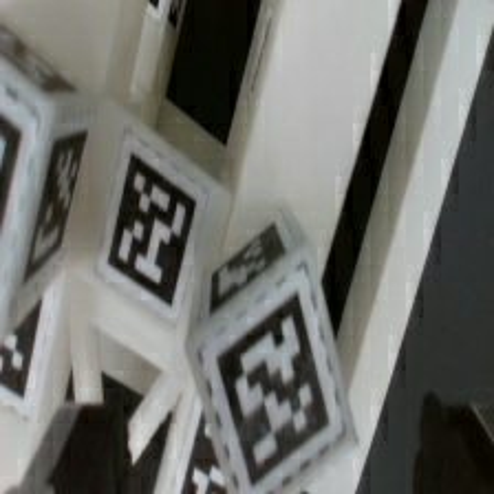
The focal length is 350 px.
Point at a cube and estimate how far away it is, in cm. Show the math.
Location: (261, 351)
Endpoints: (194, 373), (331, 342)
Size in the image = √((331 - 194)² + (373 - 342)²) = 140 px
True size ≈ 2.9 cm
Distance from the camera = focal length × true size / size in the image = 350 × 2.9 / 140 = 7.2 cm
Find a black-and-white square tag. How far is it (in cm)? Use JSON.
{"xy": [65, 166], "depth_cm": 7.7}
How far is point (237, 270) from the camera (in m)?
0.083
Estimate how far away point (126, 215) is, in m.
0.093
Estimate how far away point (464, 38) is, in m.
0.167
